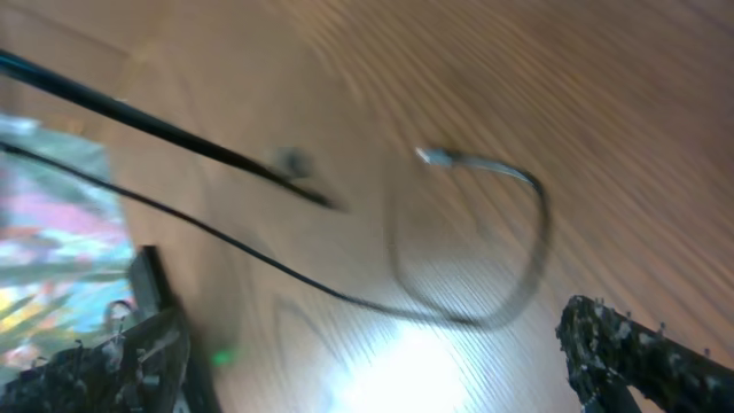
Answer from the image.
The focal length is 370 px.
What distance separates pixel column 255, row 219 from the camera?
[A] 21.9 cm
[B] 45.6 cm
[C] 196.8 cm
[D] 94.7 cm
[B]

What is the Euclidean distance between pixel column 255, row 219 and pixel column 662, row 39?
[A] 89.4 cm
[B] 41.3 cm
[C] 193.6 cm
[B]

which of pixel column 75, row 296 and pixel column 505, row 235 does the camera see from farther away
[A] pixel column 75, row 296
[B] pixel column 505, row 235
[A]

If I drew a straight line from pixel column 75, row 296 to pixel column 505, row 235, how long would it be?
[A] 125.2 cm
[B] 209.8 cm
[A]

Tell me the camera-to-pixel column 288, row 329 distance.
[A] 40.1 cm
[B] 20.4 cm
[A]

